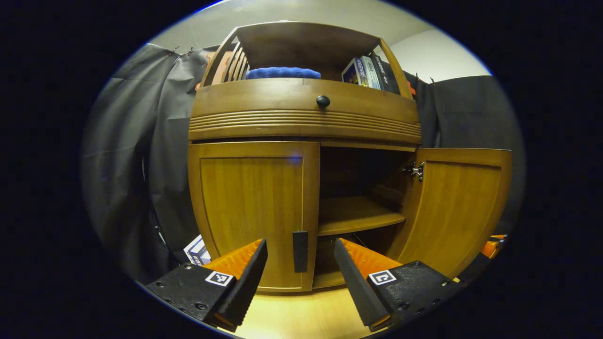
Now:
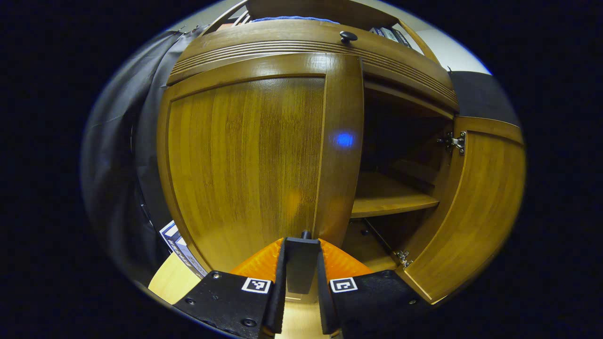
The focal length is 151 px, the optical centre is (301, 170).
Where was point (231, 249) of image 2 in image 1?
hidden
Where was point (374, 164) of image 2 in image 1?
[358, 188]
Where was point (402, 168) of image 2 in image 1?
[379, 192]
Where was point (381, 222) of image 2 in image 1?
[368, 236]
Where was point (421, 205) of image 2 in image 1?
[388, 222]
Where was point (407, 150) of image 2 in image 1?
[382, 176]
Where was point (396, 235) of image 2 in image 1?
[380, 246]
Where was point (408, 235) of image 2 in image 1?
[388, 245]
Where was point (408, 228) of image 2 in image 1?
[388, 239]
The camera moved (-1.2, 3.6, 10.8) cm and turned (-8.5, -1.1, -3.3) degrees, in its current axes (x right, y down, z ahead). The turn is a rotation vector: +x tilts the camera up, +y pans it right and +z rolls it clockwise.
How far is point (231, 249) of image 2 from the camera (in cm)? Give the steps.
Same point in image 1: hidden, so can't triangulate
Estimated depth ≈ 19.1 cm
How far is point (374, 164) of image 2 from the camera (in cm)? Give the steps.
Same point in image 1: (358, 188)
Lens distortion: too large to triangulate
Estimated depth ≈ 47.2 cm
